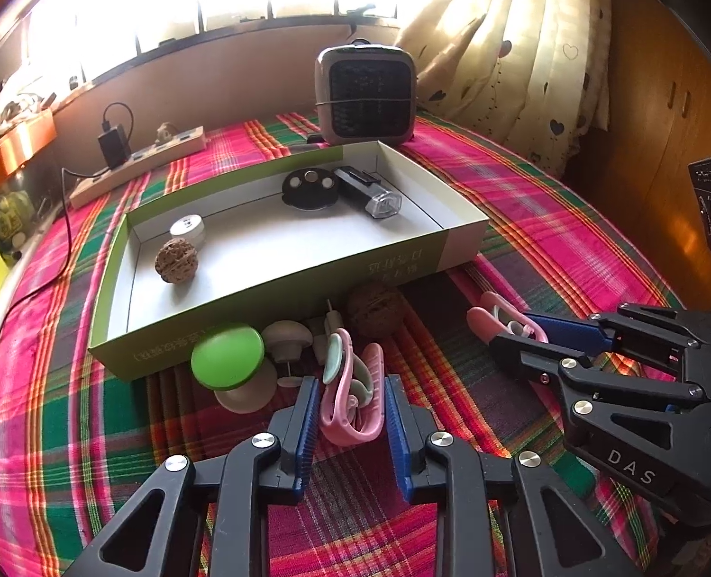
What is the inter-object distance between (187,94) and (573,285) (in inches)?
26.72

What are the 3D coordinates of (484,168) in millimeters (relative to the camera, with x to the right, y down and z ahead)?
(157, -149, 314)

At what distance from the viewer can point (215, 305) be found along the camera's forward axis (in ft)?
0.390

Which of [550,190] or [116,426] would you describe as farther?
[550,190]

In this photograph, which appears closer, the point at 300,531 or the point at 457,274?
the point at 300,531

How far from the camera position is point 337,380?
0.371ft

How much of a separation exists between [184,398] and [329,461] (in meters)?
0.080

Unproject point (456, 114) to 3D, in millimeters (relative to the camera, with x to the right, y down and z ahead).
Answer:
(232, -406, 563)

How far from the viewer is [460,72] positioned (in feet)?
1.652

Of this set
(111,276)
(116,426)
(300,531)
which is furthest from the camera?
(111,276)

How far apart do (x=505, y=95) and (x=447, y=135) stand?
0.391m

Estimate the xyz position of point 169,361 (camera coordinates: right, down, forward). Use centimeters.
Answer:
(-9.7, 3.7, 12.7)

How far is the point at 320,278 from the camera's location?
0.138m

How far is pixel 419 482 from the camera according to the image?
0.062 m

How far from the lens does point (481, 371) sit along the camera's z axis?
13.8cm

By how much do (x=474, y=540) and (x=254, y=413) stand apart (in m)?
0.110

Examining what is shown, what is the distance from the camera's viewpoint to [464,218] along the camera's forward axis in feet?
0.617

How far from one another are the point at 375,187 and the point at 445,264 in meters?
0.082

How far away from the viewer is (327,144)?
33.5 centimetres

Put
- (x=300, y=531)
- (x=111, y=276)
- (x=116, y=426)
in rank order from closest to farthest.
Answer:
(x=300, y=531), (x=116, y=426), (x=111, y=276)

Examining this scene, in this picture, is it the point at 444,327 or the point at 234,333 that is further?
the point at 444,327

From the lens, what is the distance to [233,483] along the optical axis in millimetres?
55

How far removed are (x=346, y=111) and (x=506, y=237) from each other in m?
0.220
